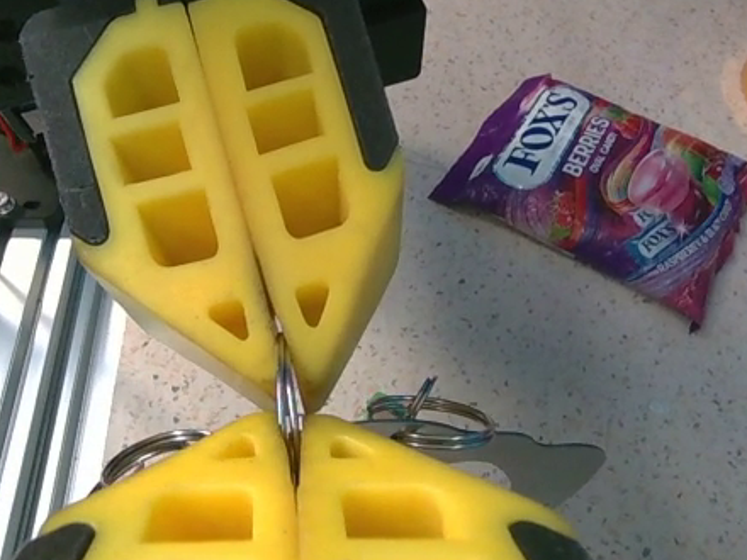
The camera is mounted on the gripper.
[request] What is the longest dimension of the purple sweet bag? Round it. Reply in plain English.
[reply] It comes to about 6 inches.
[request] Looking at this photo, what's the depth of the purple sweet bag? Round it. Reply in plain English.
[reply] 15 inches from the camera.
